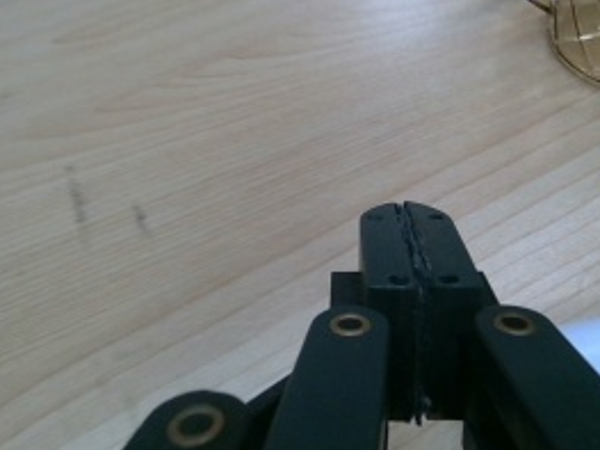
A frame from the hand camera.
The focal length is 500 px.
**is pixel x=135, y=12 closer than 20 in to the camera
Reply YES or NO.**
YES.

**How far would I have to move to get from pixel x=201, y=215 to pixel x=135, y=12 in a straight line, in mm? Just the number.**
130

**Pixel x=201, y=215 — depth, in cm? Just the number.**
19.2

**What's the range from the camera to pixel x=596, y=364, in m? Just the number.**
0.132

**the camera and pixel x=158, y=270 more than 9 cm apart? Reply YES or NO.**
YES.

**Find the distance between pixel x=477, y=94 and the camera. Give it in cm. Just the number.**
20.7

